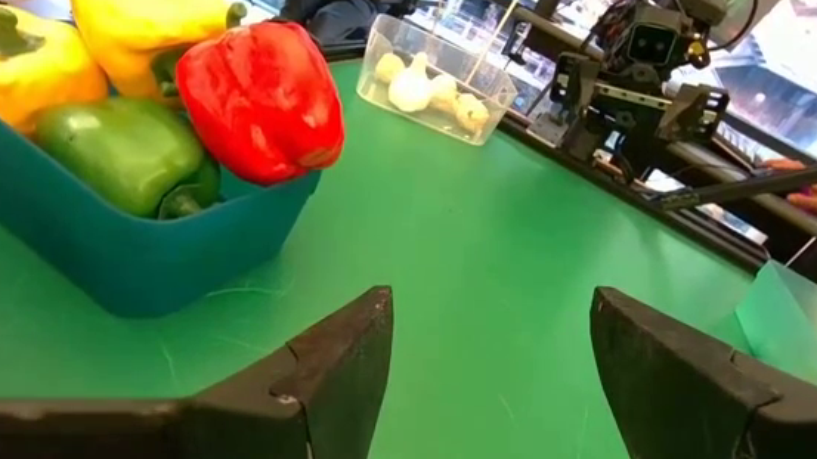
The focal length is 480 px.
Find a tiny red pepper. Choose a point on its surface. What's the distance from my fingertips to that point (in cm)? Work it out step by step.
Where the fingertips would meet: at (487, 311), depth ≈ 11.0 cm
Tiny red pepper: at (256, 87), depth ≈ 22.6 cm
Forward = object depth − fingertip depth = 22.6 − 11.0 = 11.6 cm
Right of the fingertips ≈ -9.9 cm
Down from the fingertips ≈ -8.6 cm
Distance = √(forward² + right² + down²) = √(11.6² + (-9.9)² + (-8.6)²) = 17.5 cm
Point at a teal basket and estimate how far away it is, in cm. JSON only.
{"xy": [145, 264], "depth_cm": 21.3}
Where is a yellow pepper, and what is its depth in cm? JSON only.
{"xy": [33, 70], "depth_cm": 22.4}
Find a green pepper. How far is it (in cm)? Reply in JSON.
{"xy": [121, 140], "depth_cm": 22.6}
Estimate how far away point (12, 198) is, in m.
0.23
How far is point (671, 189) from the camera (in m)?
0.76
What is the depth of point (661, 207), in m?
0.71
